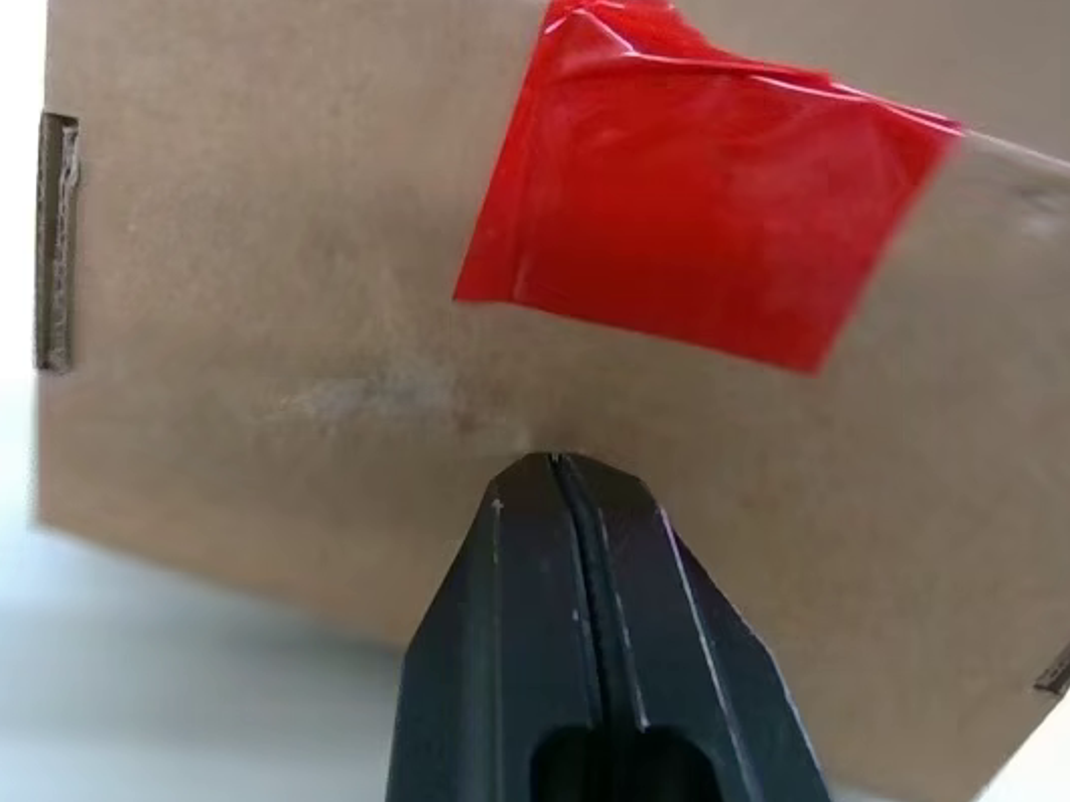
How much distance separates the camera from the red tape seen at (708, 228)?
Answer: 8.1 cm, roughly.
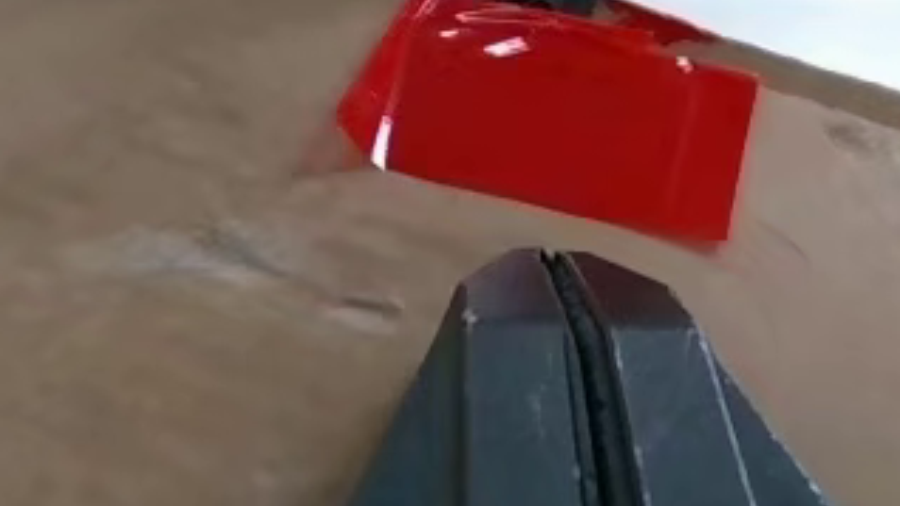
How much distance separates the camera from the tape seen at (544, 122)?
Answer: 12.6 cm, roughly.
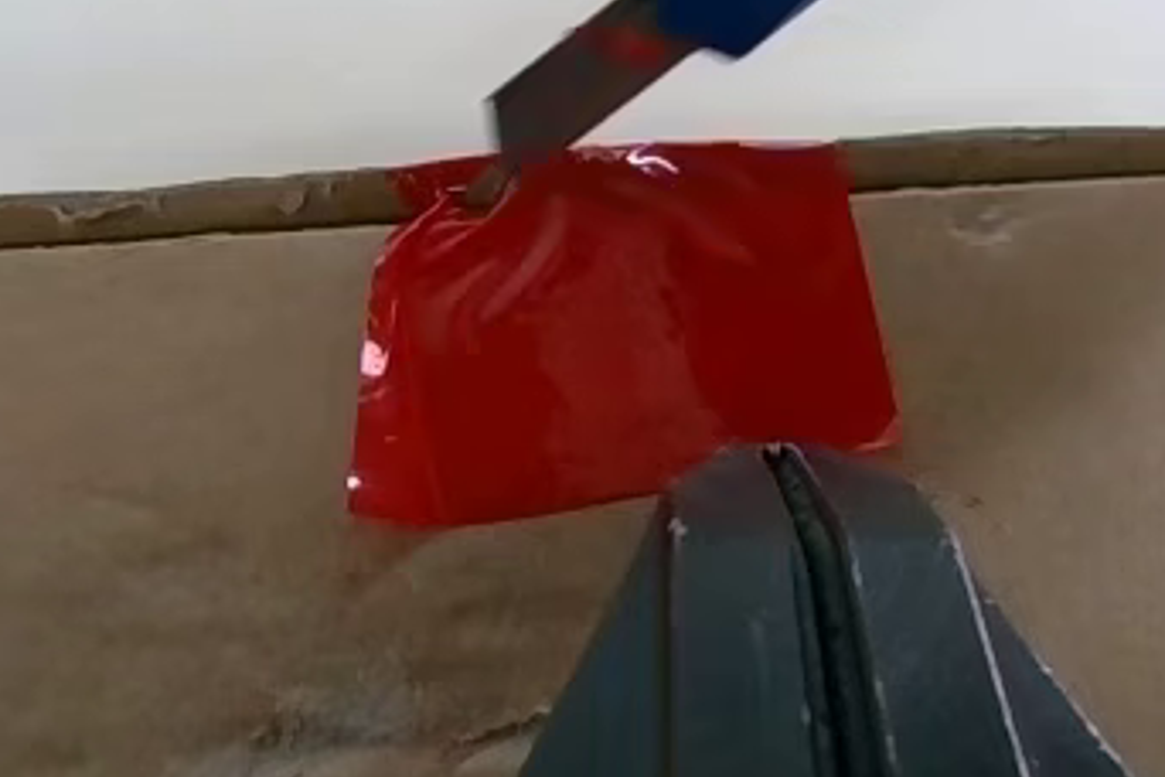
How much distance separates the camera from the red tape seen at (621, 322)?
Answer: 11.5 cm, roughly.
